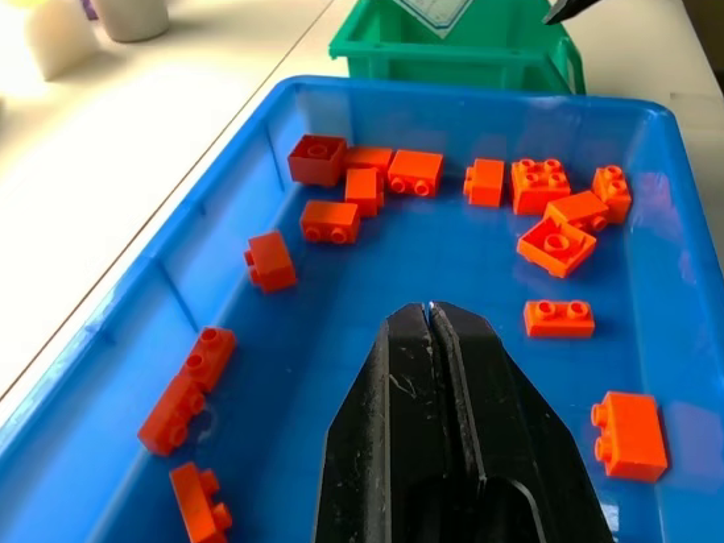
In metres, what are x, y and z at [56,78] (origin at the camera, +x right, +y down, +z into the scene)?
(-0.279, -0.176, 0.481)

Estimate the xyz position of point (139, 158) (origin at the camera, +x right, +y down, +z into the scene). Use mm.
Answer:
(-161, -81, 380)

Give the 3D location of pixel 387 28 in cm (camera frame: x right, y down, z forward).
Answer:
(2.0, -19.2, 41.1)

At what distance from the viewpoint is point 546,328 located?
23.3 cm

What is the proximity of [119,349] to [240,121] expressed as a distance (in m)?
0.26

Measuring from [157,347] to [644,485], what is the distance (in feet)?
0.65

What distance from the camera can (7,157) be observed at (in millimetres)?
392

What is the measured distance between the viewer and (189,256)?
234 millimetres

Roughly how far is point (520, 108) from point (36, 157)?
0.35 meters

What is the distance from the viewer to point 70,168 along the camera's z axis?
1.244ft

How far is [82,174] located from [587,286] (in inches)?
13.40

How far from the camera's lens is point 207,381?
0.735ft

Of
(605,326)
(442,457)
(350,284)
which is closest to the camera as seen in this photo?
(442,457)

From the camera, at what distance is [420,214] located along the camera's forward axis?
12.09 inches

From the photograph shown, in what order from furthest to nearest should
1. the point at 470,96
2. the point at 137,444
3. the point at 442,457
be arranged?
the point at 470,96 → the point at 137,444 → the point at 442,457

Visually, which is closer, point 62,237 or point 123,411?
point 123,411

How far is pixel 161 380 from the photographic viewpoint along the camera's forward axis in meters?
0.22

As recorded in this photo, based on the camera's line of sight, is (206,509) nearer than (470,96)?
Yes

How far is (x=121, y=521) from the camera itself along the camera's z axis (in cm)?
19.2

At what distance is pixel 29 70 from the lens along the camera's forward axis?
472 mm

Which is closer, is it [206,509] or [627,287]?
[206,509]

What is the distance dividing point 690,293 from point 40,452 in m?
0.23

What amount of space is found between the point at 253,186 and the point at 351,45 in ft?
0.38
